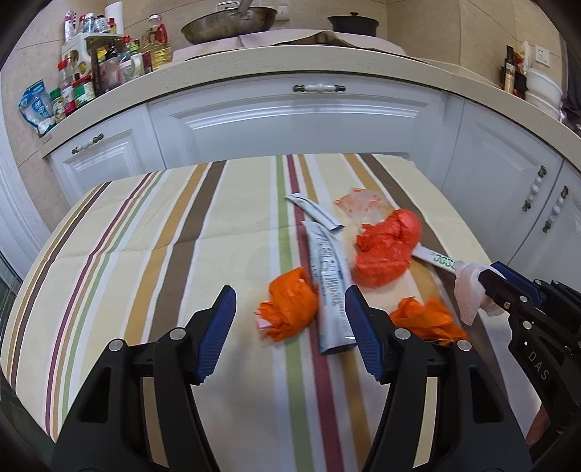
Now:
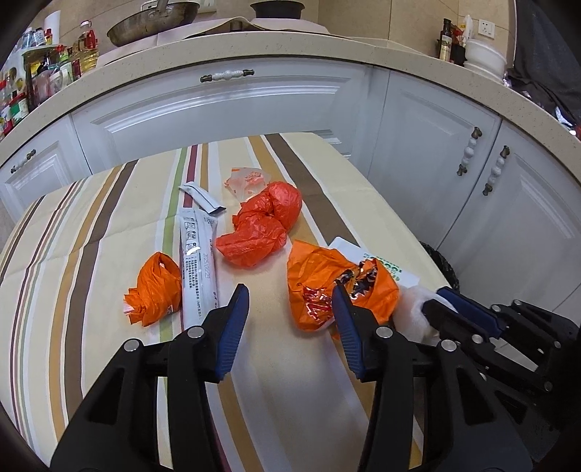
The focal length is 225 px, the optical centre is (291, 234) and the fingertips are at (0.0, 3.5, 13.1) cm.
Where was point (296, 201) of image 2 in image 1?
[419, 229]
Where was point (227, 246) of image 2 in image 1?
[371, 265]
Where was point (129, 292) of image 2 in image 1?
[263, 305]
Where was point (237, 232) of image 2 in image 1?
[375, 253]
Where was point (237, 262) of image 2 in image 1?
[372, 281]
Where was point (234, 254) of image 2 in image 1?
[375, 273]
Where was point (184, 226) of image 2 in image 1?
[316, 241]
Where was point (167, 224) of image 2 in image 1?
[281, 235]
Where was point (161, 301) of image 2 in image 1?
[304, 318]
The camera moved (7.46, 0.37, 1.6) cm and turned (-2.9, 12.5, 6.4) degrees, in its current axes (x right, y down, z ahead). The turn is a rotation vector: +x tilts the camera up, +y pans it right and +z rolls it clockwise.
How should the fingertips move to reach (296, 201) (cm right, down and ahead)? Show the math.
In image 1: (419, 229)
Lens distortion: too large to triangulate
Depth ≈ 20.0 cm
Right of the camera = (x − centre x) × depth / focal length = (296 − 291) × 20.0 / 225 = 0.4 cm
Down from the camera = (y − centre y) × depth / focal length = (201 − 234) × 20.0 / 225 = -2.9 cm
From the fingertips = (right, down, depth) − fingertips = (0.4, -2.9, 20.0) − (0.0, 3.5, 13.1) = (0.4, -6.4, 6.9) cm
Between the fingers? no
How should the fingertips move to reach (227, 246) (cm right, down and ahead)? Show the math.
In image 1: (371, 265)
Lens distortion: small
With the camera's turn undone = (371, 265) rotated by (2.9, -12.5, -6.4) degrees = (321, 246)
Shift in x = 321 − 227 = 94 px
Pixels from centre = 321 − 291 = 30 px
Depth = (focal length × move right − pixels from centre × move ahead) / shift = (225 × 7.46 − 30 × 1.6) / 94 = (1678.5 − 48) / 94 = 1630.5 / 94 = 17.3 cm
Right of the camera = (x − centre x) × depth / focal length = (227 − 291) × 17.3 / 225 = -4.9 cm
Down from the camera = (y − centre y) × depth / focal length = (246 − 234) × 17.3 / 225 = 0.9 cm
From the fingertips = (right, down, depth) − fingertips = (-4.9, 0.9, 17.3) − (0.0, 3.5, 13.1) = (-4.9, -2.6, 4.2) cm
Between the fingers? no
